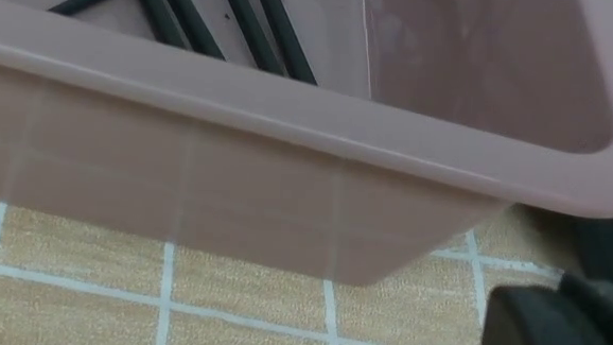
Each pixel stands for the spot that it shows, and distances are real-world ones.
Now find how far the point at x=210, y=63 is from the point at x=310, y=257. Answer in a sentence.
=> My estimate is 9.2 cm.
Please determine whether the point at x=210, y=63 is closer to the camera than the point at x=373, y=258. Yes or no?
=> Yes
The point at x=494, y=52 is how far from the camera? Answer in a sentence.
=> It's 29.1 cm away.
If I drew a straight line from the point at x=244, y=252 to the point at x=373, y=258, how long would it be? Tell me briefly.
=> Roughly 3.5 cm in a straight line.
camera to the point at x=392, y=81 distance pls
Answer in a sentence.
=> The point at x=392, y=81 sits about 34.4 cm away.
